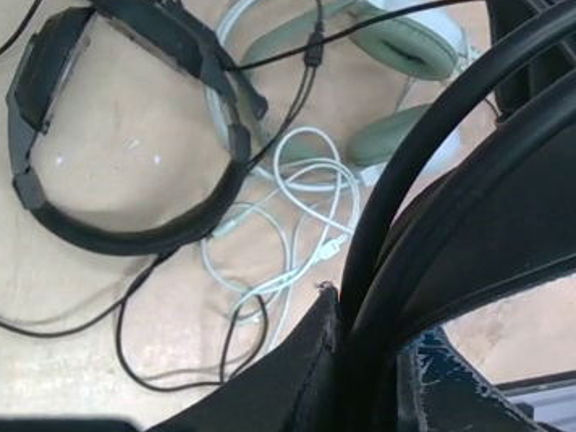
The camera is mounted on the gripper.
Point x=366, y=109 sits 67.0 centimetres from the camera.
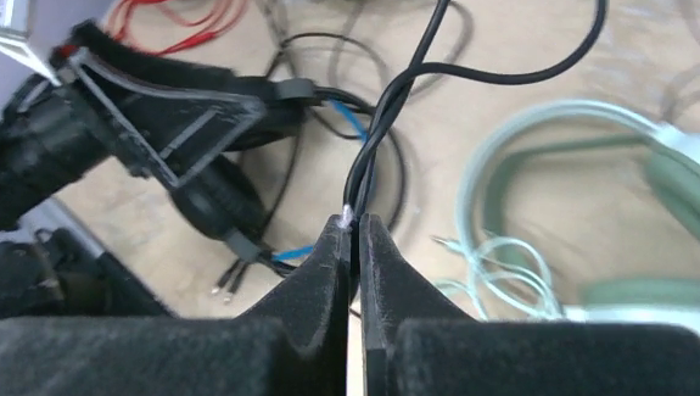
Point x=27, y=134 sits 34.2 centimetres from the camera.
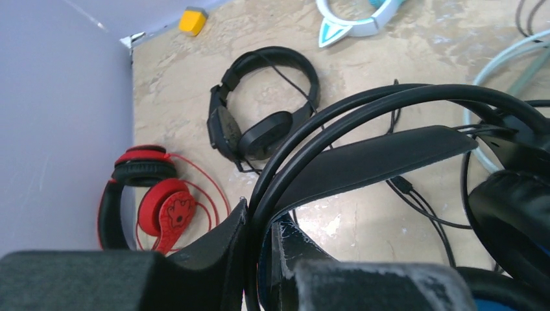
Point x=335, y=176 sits 11.2 centimetres from the camera.
